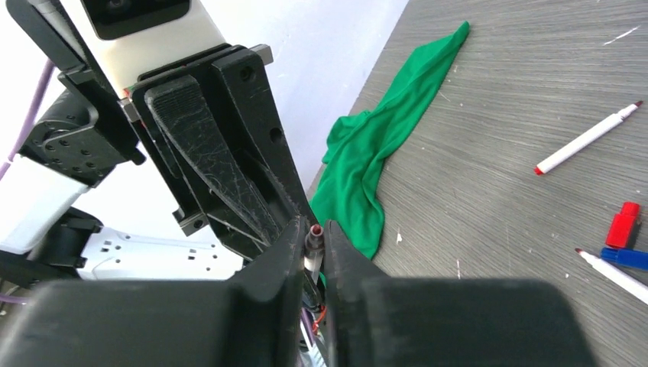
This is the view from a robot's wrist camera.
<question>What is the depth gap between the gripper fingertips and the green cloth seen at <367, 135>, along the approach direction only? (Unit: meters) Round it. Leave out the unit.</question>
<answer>0.31</answer>
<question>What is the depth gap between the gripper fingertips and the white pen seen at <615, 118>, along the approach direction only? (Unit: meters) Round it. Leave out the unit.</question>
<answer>0.13</answer>
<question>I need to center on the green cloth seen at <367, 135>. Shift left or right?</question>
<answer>right</answer>
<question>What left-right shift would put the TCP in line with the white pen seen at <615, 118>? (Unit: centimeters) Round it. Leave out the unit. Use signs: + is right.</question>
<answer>+24</answer>
